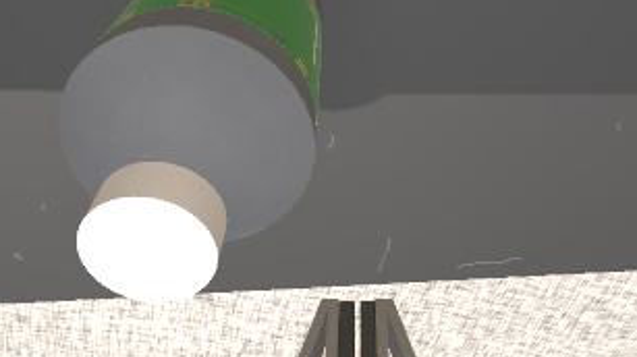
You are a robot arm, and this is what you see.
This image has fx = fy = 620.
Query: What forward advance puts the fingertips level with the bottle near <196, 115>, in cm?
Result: 6.0 centimeters
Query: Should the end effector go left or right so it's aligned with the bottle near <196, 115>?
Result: left
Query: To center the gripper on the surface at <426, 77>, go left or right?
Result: right
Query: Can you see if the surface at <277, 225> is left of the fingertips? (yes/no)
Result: yes
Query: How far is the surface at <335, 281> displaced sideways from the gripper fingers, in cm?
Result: left: 1.0 centimeters
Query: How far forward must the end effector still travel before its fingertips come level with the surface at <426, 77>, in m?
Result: 0.181 meters
